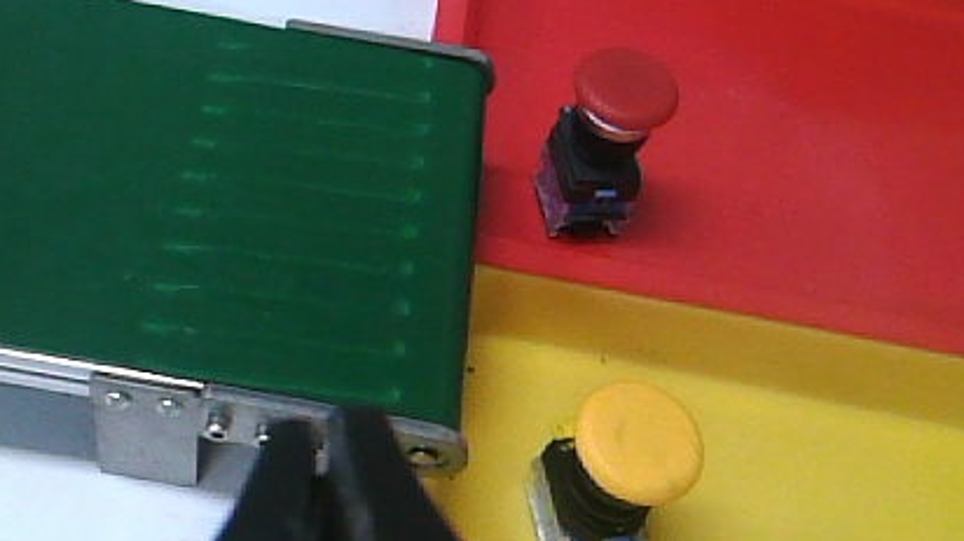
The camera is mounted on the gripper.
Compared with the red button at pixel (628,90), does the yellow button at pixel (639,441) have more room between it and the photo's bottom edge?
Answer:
no
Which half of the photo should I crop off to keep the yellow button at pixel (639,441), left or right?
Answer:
left
